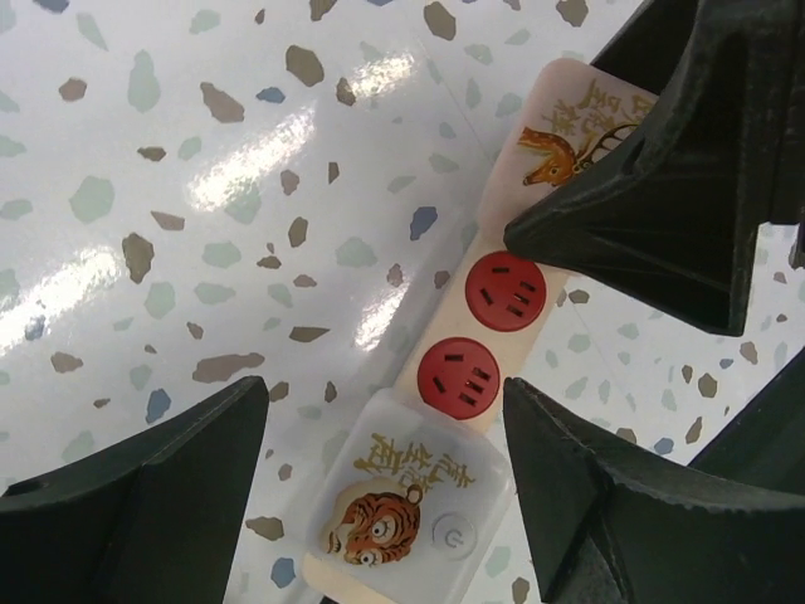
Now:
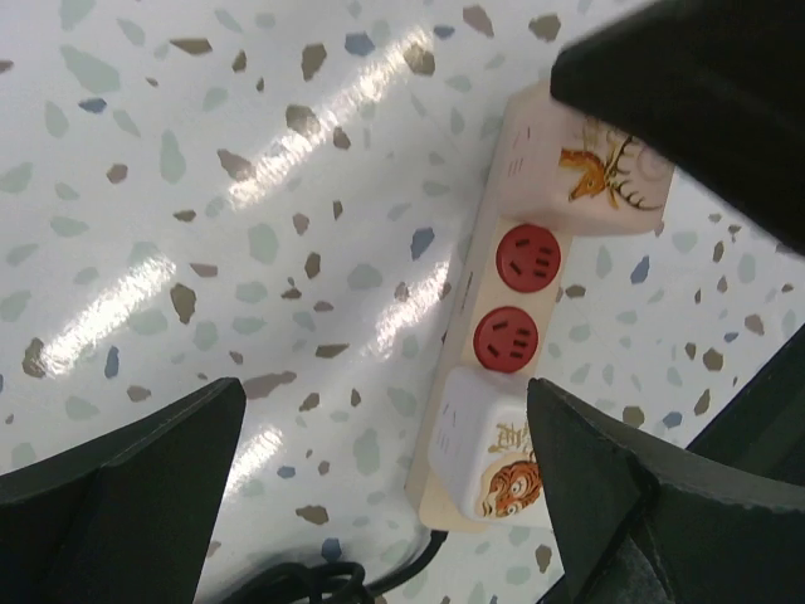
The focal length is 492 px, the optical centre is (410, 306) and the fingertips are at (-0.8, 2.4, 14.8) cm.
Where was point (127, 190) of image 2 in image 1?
[83, 112]
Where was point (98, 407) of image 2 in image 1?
[11, 375]
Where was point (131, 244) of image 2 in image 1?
[80, 178]
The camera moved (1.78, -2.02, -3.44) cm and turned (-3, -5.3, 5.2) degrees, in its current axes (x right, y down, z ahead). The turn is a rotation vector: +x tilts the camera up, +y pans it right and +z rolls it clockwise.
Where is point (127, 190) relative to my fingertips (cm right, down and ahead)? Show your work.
Match in image 1: (83, 112)
Lens distortion: small
Without the rotation = (83, 112) rotated by (3, 5.3, -5.2) degrees = (123, 121)
Disparity in y = 121 - 190 = -69 px
Pixels from centre = 121 - 306 = -185 px
Depth = (focal length * move down - pixels from centre * move ahead) / disparity = (492 * (-2.02) - (-185) * (-3.44)) / (-69) = (-993.84 - 636.4) / (-69) = -1630.24 / (-69) = 23.6 cm
Right of the camera = (x - centre x) * depth / focal length = (127 - 410) * 23.6 / 492 = -13.6 cm
Down from the camera = (y - centre y) * depth / focal length = (190 - 306) * 23.6 / 492 = -5.6 cm
From the fingertips = (right, down, depth) - fingertips = (-13.6, -5.6, 23.6) - (-0.8, 2.4, 14.8) = (-12.8, -8.0, 8.8) cm
Between the fingers? no
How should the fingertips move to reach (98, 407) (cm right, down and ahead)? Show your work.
Match in image 1: (11, 375)
Lens distortion: small
Without the rotation = (11, 375) rotated by (3, 5.3, -5.2) degrees = (90, 377)
Disparity in y = 377 - 407 = -30 px
Pixels from centre = 377 - 306 = 71 px
Depth = (focal length * move down - pixels from centre * move ahead) / disparity = (492 * (-2.02) - 71 * (-3.44)) / (-30) = (-993.84 - (-244.24)) / (-30) = -749.6 / (-30) = 25.0 cm
Right of the camera: about -16.1 cm
Down from the camera: about 5.2 cm
From the fingertips = (right, down, depth) - fingertips = (-16.1, 5.2, 25.0) - (-0.8, 2.4, 14.8) = (-15.3, 2.8, 10.2) cm
Between the fingers? no
